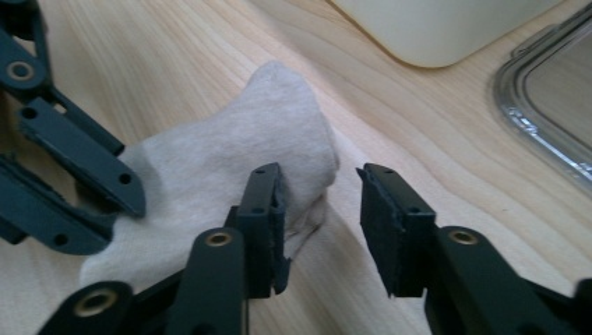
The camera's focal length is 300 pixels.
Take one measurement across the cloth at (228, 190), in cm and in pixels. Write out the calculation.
Physical size ≈ 7.5 cm
Opposite edges: (79, 281), (330, 129)
Size in pixels = sqrt((330 - 79)^2 + (281 - 129)^2) = 293 px
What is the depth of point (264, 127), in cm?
10.2
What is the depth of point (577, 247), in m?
0.117
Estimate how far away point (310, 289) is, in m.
0.108
